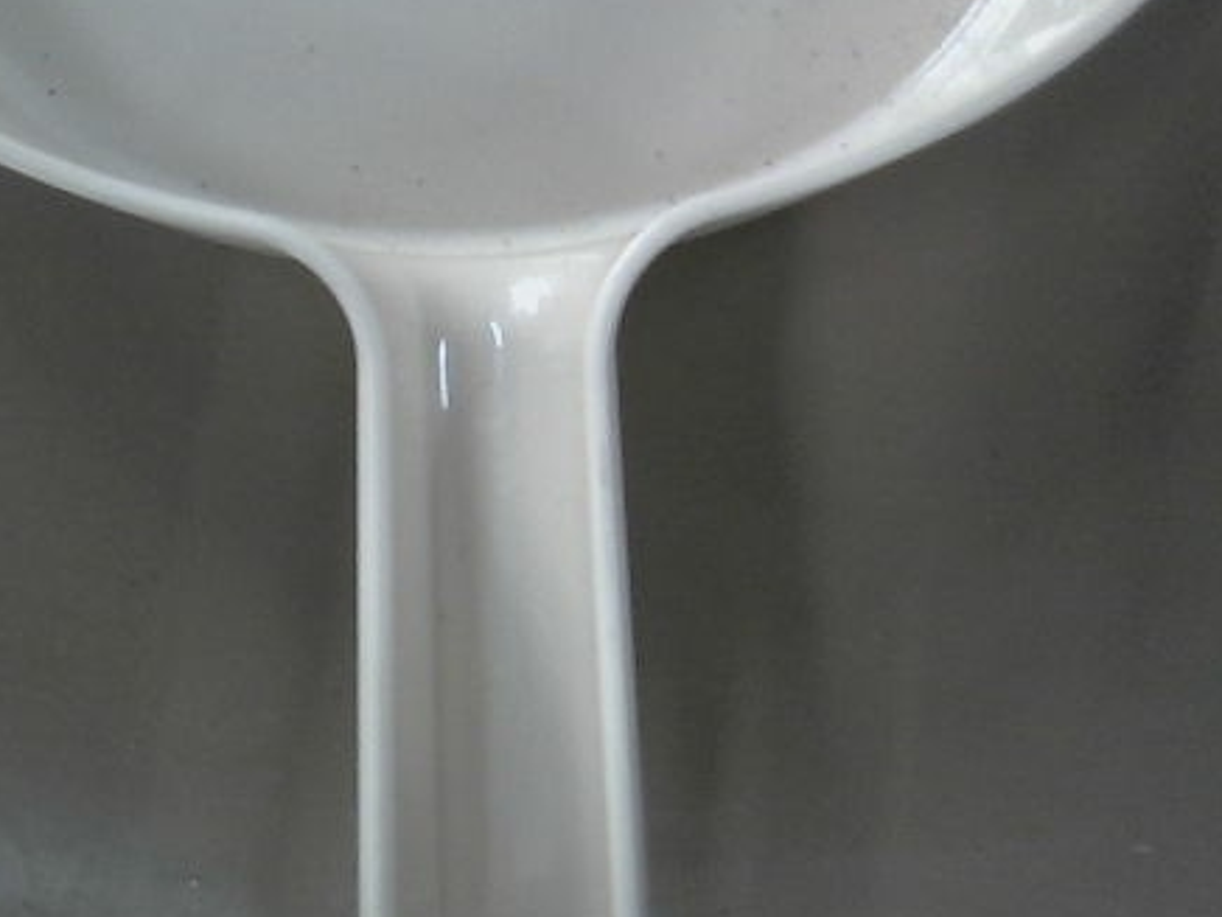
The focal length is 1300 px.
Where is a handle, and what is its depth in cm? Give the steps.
Pixel: (497, 772)
Opposite edges: (364, 740), (633, 733)
Span in pixels = sqrt((633 - 364)^2 + (740 - 733)^2) = 269 px
Actual span: about 2.7 cm
Distance = focal length * actual span / span in pixels = 1300 * 2.7 / 269 = 13.0 cm
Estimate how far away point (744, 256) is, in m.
0.209
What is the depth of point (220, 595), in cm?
21.5
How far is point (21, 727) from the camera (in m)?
0.217
